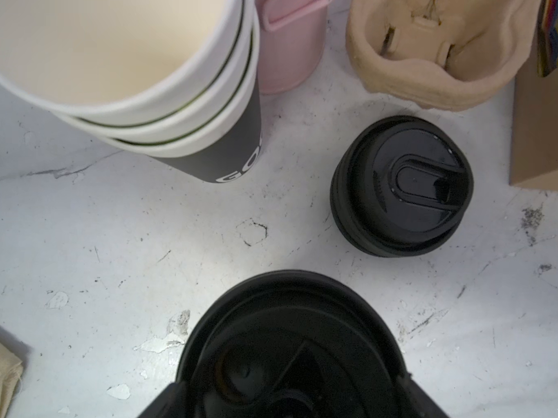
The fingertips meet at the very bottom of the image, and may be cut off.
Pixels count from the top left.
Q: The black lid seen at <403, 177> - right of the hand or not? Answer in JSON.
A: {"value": true}
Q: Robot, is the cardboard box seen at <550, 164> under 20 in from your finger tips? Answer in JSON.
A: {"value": true}
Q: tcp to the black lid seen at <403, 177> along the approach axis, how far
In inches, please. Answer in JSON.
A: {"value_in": 4.4}
